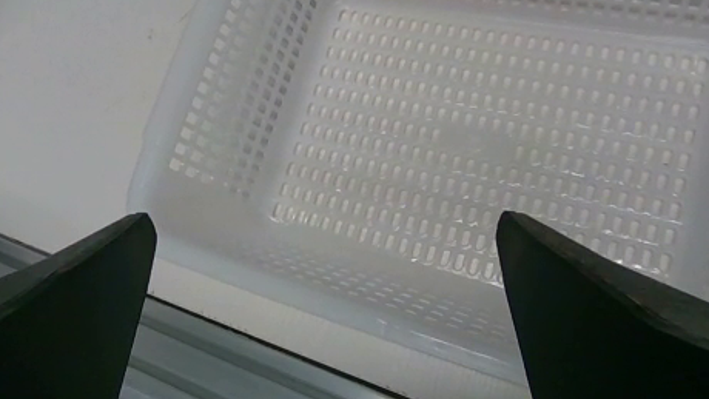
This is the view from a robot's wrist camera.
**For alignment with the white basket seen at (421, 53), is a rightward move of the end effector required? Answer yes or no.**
yes

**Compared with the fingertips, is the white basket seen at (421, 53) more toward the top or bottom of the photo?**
The white basket seen at (421, 53) is nearer the top of the photo than the fingertips.

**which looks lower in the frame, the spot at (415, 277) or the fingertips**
The spot at (415, 277) is lower in the frame.

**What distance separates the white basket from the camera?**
The range from the camera to the white basket is 43.8 cm.

